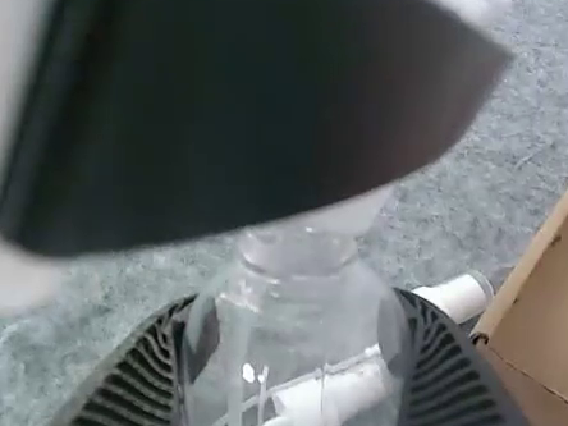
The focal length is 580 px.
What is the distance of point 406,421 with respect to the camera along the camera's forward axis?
8.8 cm

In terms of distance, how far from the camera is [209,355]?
0.11m

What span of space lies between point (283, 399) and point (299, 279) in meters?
0.02

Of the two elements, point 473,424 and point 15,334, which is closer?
point 473,424

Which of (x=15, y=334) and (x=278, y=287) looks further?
(x=15, y=334)

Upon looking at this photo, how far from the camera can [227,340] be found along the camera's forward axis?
11.0cm

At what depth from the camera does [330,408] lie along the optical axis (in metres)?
0.10

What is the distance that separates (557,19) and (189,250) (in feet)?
1.08

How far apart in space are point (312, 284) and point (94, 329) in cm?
15.6

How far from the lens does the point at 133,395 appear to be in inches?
3.71

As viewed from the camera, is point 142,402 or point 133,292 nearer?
point 142,402

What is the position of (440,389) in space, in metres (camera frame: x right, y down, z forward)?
(0.025, 0.028, 0.092)

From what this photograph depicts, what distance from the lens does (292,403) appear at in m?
0.10

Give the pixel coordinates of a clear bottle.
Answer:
(289, 403)

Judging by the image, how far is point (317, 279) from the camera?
109 millimetres

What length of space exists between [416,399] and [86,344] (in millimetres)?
174

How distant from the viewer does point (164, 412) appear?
0.09 m

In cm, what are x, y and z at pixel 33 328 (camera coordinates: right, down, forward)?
(-9.8, 4.5, 24.0)
